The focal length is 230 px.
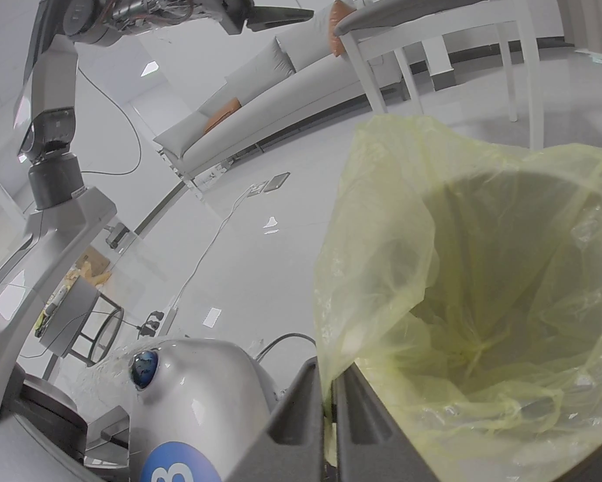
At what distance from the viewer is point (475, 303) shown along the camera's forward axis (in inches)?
7.18

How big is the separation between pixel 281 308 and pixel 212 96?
267.9 centimetres

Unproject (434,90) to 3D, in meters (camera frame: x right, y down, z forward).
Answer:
(0.750, -0.878, 1.018)

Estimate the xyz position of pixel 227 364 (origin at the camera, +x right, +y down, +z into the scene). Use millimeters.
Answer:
(-74, 119, 201)

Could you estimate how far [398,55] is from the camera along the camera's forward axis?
57.5 cm

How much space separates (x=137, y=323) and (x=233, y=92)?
86.74 inches

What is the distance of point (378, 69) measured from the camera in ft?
3.31

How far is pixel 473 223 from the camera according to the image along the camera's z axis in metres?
0.16

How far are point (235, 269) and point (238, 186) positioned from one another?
0.93 metres

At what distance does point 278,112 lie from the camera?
4.832 ft

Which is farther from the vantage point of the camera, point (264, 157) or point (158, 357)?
point (264, 157)

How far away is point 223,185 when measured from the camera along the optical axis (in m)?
1.91

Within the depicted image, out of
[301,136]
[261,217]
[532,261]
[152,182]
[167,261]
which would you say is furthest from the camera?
[152,182]

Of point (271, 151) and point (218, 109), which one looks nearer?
point (271, 151)

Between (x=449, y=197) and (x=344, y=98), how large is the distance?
137.1 cm

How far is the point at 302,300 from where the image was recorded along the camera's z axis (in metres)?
0.53

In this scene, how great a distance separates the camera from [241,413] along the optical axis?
158 mm

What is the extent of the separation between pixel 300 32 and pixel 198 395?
2.11 meters

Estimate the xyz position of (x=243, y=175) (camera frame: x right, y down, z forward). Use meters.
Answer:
(-0.453, -0.511, 1.719)

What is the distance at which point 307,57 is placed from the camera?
1.50m

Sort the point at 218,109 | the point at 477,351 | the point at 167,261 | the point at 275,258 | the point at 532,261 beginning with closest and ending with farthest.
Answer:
the point at 532,261 < the point at 477,351 < the point at 275,258 < the point at 167,261 < the point at 218,109

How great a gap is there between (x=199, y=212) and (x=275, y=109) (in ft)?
3.12

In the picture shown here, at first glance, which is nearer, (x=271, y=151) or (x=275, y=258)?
(x=275, y=258)
